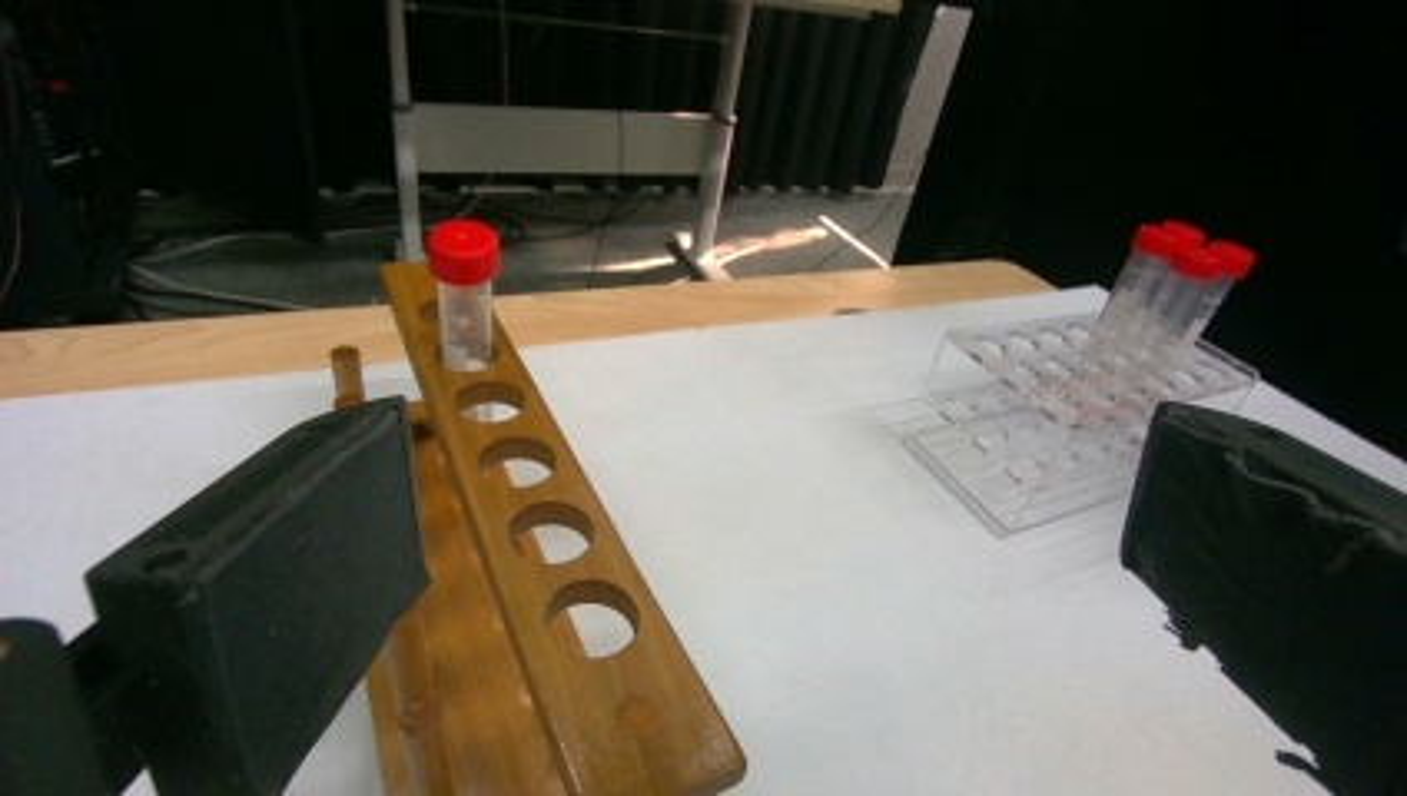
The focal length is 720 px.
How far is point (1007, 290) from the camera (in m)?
0.653
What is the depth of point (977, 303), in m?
0.571
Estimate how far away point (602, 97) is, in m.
2.039
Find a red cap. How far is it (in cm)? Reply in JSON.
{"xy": [462, 247], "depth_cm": 21.7}
